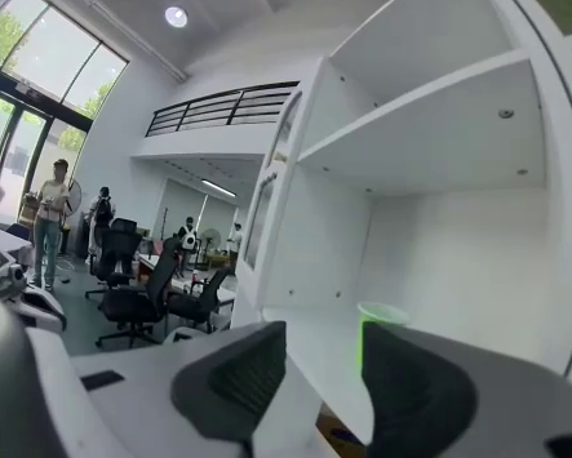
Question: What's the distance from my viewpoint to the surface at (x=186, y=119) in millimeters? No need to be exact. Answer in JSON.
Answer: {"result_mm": 3692}

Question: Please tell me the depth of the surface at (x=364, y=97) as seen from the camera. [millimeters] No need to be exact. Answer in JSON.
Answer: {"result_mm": 465}

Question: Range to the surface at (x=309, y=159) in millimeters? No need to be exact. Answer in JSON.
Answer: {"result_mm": 372}

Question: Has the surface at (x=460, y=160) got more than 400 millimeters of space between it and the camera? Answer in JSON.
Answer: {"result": false}

